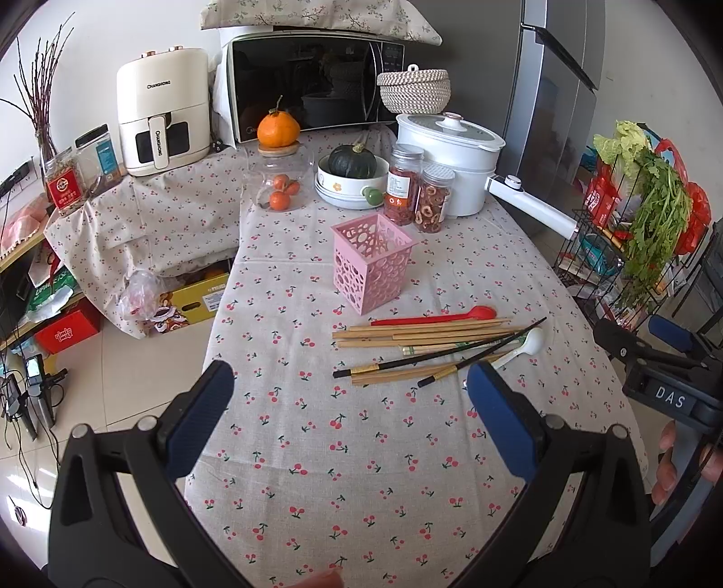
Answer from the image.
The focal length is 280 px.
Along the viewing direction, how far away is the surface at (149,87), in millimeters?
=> 349
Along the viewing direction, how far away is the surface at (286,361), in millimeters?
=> 309
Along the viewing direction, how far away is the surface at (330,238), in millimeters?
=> 473
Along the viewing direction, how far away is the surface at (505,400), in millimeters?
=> 76
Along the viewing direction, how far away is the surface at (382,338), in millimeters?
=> 337
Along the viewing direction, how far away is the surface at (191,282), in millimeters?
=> 653
